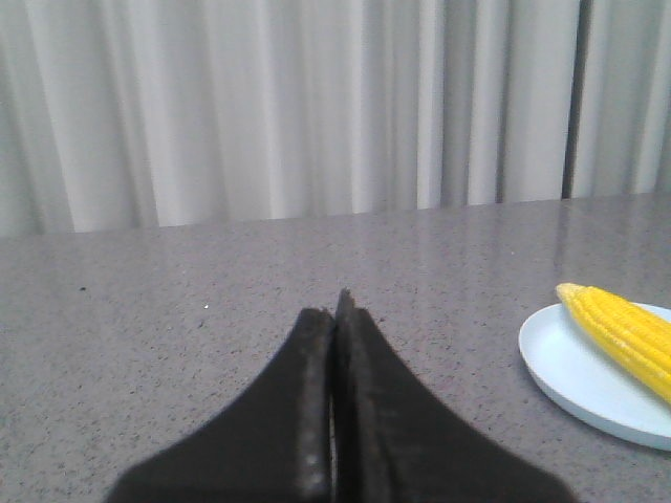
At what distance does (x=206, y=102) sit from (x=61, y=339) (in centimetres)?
40.6

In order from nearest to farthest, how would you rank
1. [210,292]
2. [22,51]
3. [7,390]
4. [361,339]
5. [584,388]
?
1. [361,339]
2. [584,388]
3. [7,390]
4. [210,292]
5. [22,51]

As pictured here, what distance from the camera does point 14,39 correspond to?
2.347 ft

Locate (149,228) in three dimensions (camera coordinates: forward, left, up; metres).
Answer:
(0.800, 0.290, -0.001)

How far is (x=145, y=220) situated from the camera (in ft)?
2.716

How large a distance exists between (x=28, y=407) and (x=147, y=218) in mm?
445

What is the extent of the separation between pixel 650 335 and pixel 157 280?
51.0 cm

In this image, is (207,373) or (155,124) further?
(155,124)

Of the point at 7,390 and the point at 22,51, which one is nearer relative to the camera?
the point at 7,390

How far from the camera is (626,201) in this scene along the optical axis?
32.55 inches

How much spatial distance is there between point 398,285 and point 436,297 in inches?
1.86

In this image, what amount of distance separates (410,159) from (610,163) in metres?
0.343

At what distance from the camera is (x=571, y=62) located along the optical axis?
0.794 metres

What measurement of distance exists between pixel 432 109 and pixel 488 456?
2.500 feet

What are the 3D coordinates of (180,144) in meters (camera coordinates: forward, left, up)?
(0.771, 0.232, 0.126)

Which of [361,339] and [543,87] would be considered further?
[543,87]

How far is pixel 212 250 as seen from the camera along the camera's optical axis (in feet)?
2.304

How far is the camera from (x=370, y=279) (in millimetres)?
602

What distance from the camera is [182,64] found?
741 millimetres

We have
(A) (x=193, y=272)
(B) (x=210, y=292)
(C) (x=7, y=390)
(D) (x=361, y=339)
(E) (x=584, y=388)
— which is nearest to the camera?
(D) (x=361, y=339)

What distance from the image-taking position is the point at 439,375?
0.427m

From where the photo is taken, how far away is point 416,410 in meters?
0.076

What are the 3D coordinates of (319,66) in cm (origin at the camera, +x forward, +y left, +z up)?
(77.0, 2.6, 24.2)
